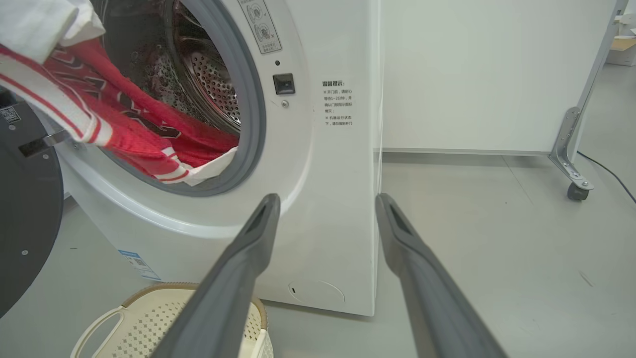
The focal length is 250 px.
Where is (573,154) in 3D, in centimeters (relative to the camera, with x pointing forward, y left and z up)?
(71.3, -78.0, 12.6)

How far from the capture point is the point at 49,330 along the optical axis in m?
0.515

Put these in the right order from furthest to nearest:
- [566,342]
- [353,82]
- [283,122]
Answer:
[566,342] > [283,122] > [353,82]

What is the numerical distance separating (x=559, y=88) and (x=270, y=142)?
798 mm

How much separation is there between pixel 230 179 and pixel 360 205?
0.582 feet

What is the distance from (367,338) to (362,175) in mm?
335

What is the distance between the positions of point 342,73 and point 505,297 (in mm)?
537

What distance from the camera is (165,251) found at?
1.505ft

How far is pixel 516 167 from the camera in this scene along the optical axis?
2.656 feet

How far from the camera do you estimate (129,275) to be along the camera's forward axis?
0.624 m

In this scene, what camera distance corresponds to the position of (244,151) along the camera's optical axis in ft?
0.977

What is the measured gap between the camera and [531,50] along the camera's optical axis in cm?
57.9

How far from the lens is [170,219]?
0.414 metres

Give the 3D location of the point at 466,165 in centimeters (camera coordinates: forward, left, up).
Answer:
(85.0, -52.2, 11.0)

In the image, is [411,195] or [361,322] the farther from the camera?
[411,195]

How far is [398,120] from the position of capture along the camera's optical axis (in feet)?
2.542

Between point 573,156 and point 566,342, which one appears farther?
point 573,156

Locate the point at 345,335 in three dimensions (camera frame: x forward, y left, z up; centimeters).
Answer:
(45.1, -5.1, -25.9)

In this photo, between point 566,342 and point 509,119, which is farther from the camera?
point 509,119

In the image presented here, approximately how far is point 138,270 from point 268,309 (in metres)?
0.311

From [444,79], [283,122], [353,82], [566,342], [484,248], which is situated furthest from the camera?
[444,79]

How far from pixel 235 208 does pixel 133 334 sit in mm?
288

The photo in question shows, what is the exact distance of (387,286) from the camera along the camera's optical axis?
0.522m
